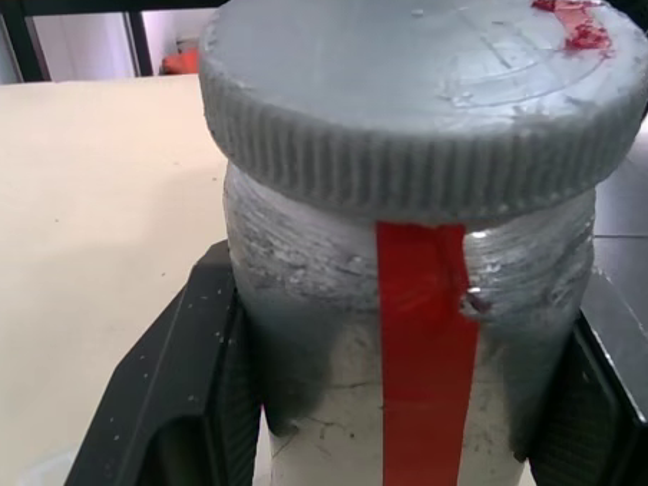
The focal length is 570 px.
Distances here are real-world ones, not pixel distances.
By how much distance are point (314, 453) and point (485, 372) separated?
2.6cm

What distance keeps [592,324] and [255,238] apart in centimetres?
4.1

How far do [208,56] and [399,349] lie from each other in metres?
0.037

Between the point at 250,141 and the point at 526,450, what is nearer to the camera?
the point at 250,141

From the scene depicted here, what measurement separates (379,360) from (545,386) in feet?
0.077

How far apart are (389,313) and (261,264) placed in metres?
0.016

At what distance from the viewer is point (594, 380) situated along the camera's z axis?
6.3cm

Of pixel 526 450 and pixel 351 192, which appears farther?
pixel 526 450

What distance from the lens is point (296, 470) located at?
81mm

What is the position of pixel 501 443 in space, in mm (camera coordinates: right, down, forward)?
(22, 25, 71)

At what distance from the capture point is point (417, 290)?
0.057m

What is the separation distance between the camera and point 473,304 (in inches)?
2.27

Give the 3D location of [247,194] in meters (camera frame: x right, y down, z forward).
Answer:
(-0.008, -0.005, 0.062)

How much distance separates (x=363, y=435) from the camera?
6.8 centimetres

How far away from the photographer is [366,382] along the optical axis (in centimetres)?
6.3

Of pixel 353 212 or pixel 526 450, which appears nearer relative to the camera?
pixel 353 212

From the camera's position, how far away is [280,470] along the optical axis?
86 millimetres

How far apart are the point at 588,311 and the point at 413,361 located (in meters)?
0.025

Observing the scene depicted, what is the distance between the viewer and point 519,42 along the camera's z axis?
0.201ft

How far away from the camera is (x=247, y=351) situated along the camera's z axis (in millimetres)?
75

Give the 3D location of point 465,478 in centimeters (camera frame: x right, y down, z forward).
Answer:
(1.8, 3.0, 7.3)
